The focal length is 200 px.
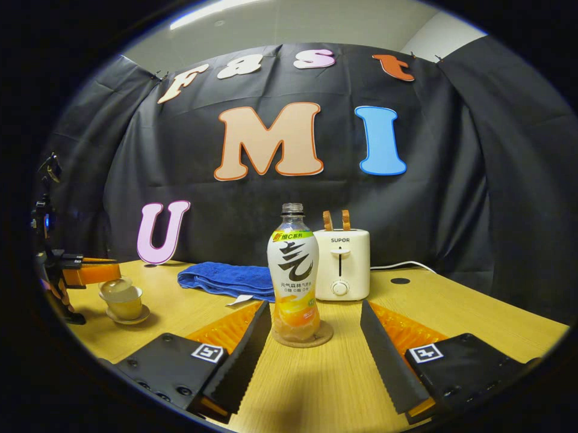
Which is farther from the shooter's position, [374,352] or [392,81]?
[392,81]

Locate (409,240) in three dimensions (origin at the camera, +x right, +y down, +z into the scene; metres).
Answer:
(0.407, 0.091, 0.562)

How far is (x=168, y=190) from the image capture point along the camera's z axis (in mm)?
758

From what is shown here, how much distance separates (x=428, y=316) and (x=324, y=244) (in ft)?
0.84

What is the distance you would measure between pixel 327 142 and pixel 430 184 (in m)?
0.41

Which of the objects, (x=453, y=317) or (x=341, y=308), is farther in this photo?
(x=341, y=308)

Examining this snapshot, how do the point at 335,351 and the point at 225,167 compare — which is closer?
the point at 335,351

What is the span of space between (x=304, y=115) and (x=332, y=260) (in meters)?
0.61

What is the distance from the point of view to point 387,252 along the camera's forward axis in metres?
0.58

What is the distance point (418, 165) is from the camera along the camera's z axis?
0.57 m

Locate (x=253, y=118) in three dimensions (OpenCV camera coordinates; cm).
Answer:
(-15.7, -43.8, 67.1)

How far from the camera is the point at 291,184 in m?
0.66

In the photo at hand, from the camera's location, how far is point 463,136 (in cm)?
48.8

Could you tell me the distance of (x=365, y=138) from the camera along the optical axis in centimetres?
62.4

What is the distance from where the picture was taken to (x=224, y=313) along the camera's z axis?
1.025ft

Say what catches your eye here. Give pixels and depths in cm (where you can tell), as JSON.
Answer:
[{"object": "teacup", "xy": [126, 305]}, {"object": "uncapped water bottle", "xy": [294, 282]}, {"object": "round coaster", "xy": [323, 334], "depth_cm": 23.4}, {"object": "wooden table", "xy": [476, 313]}, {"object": "white toaster", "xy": [341, 264], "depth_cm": 35.5}, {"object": "folded blue towel", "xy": [224, 279], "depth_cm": 45.5}]

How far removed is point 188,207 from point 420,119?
1057mm

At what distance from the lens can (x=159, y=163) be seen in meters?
0.77
